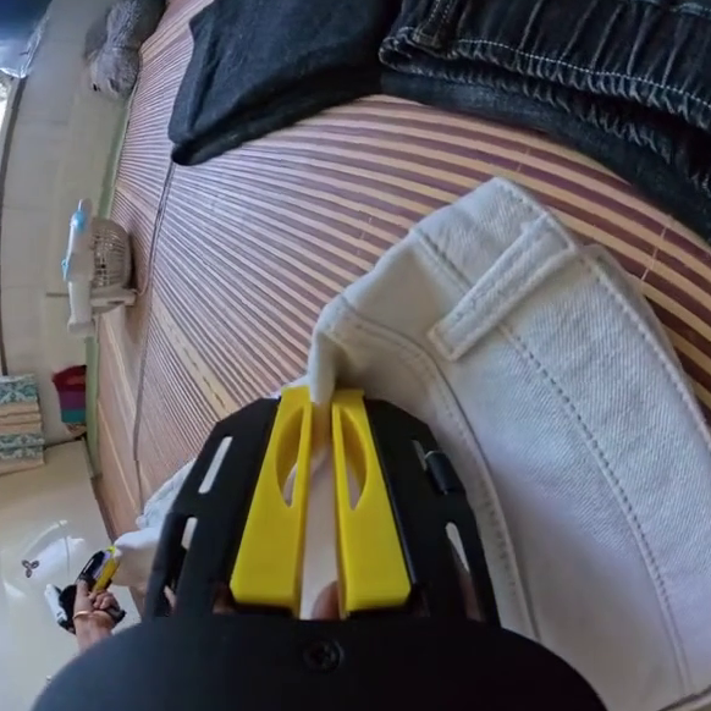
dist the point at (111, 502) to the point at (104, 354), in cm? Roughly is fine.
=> approx. 79 cm
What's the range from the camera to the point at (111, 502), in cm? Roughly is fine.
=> approx. 133 cm
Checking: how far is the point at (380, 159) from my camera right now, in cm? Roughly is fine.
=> approx. 22 cm
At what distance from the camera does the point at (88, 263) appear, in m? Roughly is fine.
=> approx. 0.66 m
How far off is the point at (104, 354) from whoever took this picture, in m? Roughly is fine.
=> approx. 1.14 m
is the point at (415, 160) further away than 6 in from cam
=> yes
